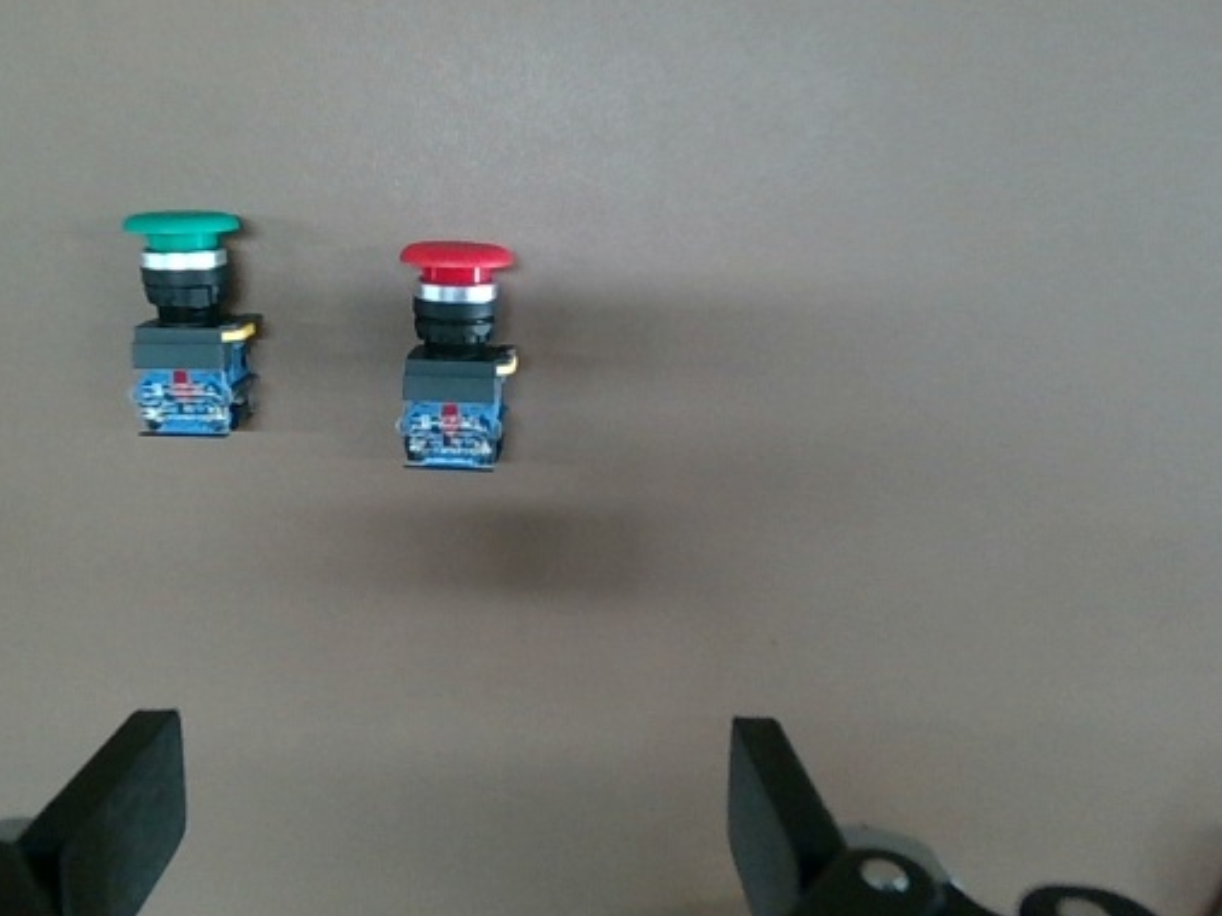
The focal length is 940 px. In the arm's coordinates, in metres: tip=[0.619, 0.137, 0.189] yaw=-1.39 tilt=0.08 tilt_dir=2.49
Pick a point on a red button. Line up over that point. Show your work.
Red button: pixel (456, 355)
Where the gripper would land: (522, 471)
Gap right in the picture ≈ -0.021 m
Gap up in the picture ≈ 0.048 m
Picture right, in the arm's axes = (cos(yaw), sin(yaw)) = (cos(-1.39), sin(-1.39)) = (0.180, -0.984)
Picture up, in the arm's axes = (-sin(yaw), cos(yaw)) = (0.984, 0.180)
Move = gap right · picture right + gap up · picture up = -0.021 · (0.180, -0.984) + 0.048 · (0.984, 0.180) = (0.043, 0.029) m
New position = tip + move = (0.619, 0.137) + (0.043, 0.029) = (0.662, 0.166) m
Length of the move = √(0.043² + 0.029²) = 0.052 m
Already lined up (within 0.02 m)? 0.052 ≥ 0.02, so no
